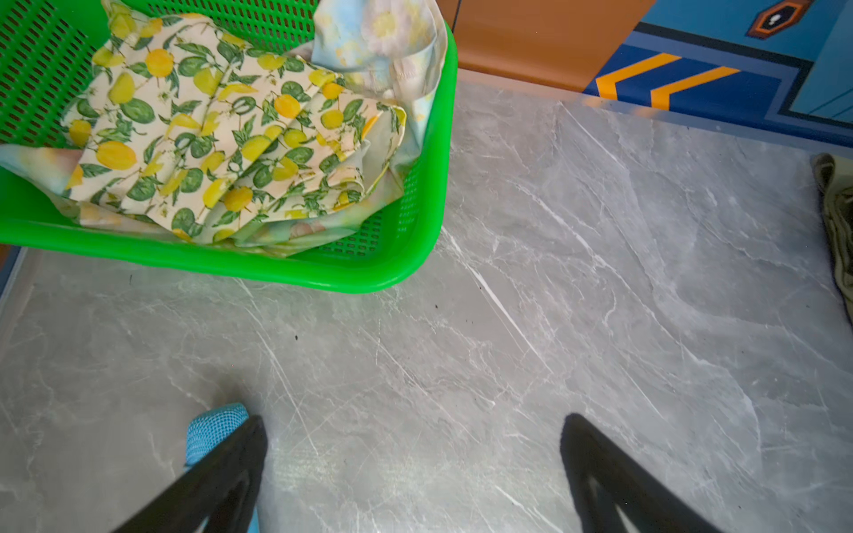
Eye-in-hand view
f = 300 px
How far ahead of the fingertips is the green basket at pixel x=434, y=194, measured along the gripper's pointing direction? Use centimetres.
~16.6cm
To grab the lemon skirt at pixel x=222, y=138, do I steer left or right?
Left
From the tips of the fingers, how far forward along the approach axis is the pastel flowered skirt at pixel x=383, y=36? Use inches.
~11.0in
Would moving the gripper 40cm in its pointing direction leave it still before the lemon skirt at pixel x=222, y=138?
No
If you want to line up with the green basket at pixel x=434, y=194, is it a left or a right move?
Right
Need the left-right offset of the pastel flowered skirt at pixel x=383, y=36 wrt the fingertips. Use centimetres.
3.2cm to the left
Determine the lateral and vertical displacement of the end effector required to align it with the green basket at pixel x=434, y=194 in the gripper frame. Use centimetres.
1.3cm to the right and 2.7cm up
